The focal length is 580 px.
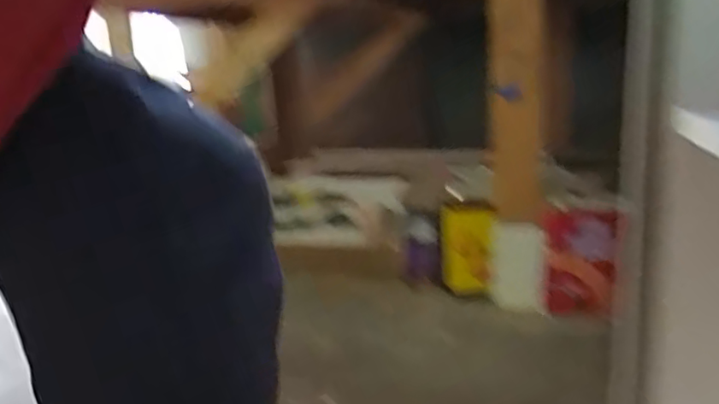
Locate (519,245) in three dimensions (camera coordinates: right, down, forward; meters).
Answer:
(0.341, 0.093, 1.226)

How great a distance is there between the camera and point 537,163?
4.003 feet

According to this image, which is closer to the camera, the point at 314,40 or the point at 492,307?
the point at 492,307

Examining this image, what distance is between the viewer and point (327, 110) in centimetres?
235.4

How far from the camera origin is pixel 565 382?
0.927 m

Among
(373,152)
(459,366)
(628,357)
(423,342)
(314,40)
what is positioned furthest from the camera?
(314,40)

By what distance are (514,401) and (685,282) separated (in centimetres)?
58.1

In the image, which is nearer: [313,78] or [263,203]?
[263,203]

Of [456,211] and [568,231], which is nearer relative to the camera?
[568,231]

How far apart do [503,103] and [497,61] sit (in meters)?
0.106

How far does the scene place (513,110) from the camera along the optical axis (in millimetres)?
1255

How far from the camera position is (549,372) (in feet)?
3.195

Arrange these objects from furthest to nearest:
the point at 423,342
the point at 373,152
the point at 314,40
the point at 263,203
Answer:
the point at 314,40, the point at 373,152, the point at 423,342, the point at 263,203

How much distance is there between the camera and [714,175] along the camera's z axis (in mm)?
367

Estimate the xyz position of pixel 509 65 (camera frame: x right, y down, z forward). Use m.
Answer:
(0.321, -0.292, 1.227)

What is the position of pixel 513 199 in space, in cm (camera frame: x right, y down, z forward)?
(34.3, -0.6, 128.1)

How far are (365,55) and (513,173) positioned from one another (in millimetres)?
1057

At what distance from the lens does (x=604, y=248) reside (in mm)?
1138

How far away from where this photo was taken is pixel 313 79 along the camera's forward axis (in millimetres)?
2361

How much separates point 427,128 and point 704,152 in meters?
1.567

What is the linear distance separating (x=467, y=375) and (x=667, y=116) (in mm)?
770

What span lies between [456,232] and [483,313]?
0.669 feet

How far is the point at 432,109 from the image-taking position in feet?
6.194
